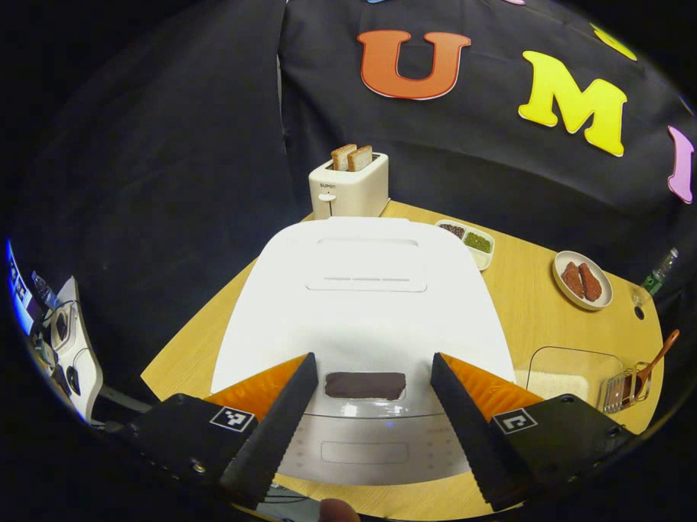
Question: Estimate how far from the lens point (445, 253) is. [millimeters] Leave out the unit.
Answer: 231

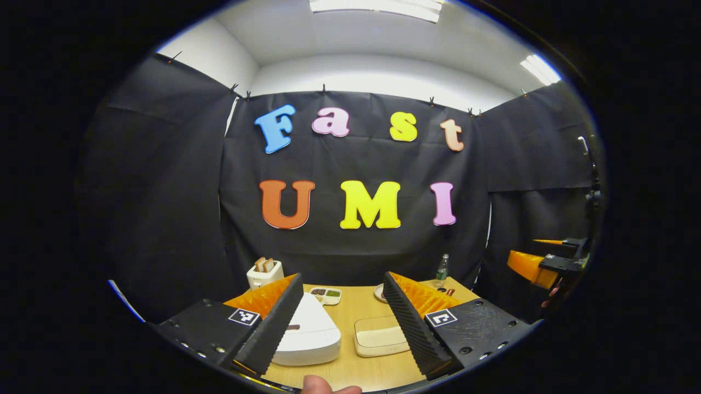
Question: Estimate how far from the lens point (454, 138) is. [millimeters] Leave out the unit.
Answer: 908

